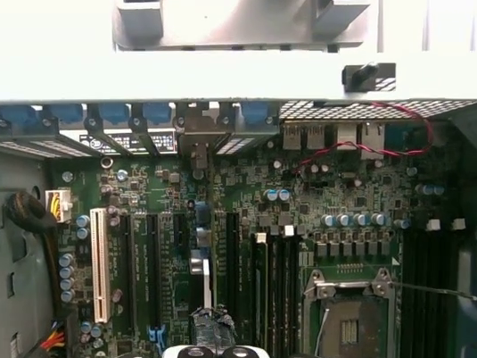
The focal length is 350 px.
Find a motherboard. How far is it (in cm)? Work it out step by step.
Location: (277, 237)
Edge pixels: (59, 239), (405, 256)
Size in pixels = sqrt((405 - 59)**2 + (256 - 239)**2) = 346 px
Real size ~ 27.7 cm
Depth = focal length * real size / size in pixels = 350 * 27.7 / 346 = 28.0 cm
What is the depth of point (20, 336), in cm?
22.3
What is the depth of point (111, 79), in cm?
11.9
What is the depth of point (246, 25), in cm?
28.0
